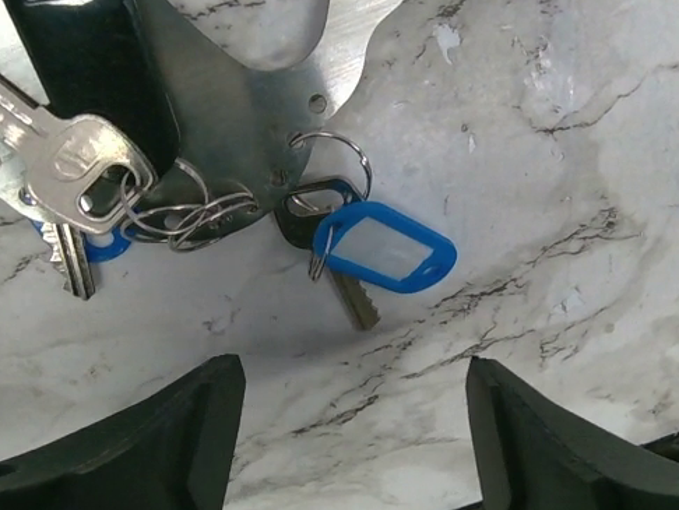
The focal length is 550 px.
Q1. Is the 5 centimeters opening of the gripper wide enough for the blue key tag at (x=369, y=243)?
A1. Yes

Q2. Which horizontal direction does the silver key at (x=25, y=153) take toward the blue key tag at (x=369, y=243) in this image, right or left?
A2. Right

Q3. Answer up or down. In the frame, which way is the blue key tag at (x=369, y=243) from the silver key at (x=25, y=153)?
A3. Down

